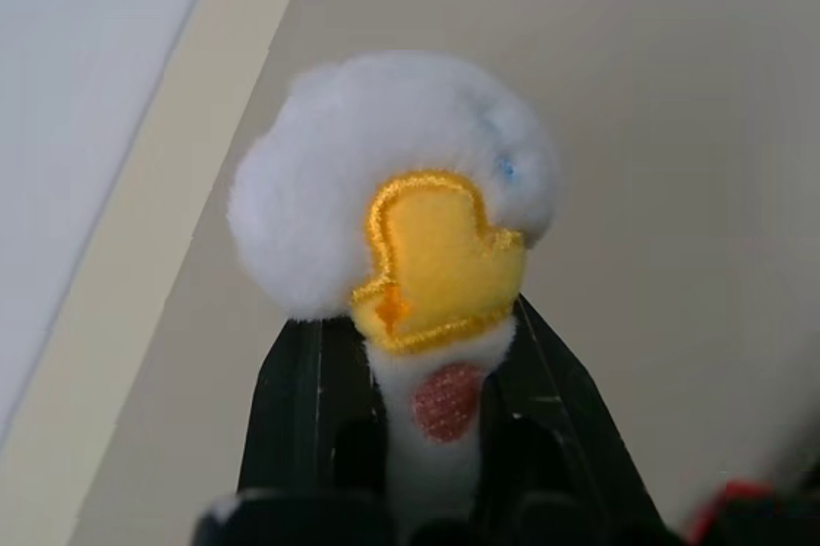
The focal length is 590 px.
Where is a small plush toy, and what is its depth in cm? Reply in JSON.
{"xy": [391, 202], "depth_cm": 6.4}
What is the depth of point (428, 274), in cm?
6.3
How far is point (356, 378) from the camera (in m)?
0.063
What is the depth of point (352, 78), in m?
0.070
